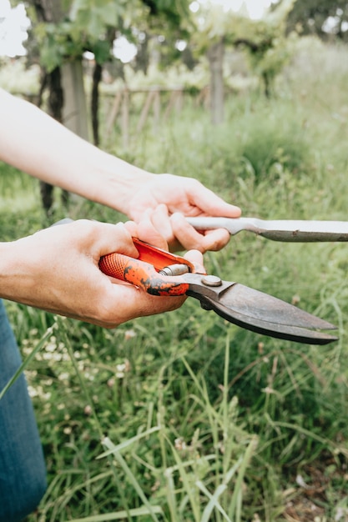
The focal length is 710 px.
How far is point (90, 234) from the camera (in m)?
0.590
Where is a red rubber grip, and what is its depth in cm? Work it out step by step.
Location: (141, 275)
Edges: (100, 259), (185, 292)
Span in pixels = sqrt((185 - 100)**2 + (292 - 259)**2) = 91 px
Physical span ~ 7.5 cm
Distance from the camera = focal length * physical span / span in pixels = 710 * 7.5 / 91 = 58.5 cm
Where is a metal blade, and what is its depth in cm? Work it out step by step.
Location: (262, 313)
Edges: (184, 276), (335, 338)
Span in pixels = sqrt((335 - 184)**2 + (338 - 276)**2) = 163 px
Physical span ~ 12.8 cm
Distance from the camera = focal length * physical span / span in pixels = 710 * 12.8 / 163 = 55.8 cm
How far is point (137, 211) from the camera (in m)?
0.797
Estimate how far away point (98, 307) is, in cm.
58.8
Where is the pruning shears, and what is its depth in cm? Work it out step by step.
Location: (216, 294)
Edges: (108, 254), (336, 339)
Span in pixels = sqrt((336 - 108)**2 + (339 - 254)**2) = 243 px
Physical span ~ 19.6 cm
Distance from the camera = focal length * physical span / span in pixels = 710 * 19.6 / 243 = 57.3 cm
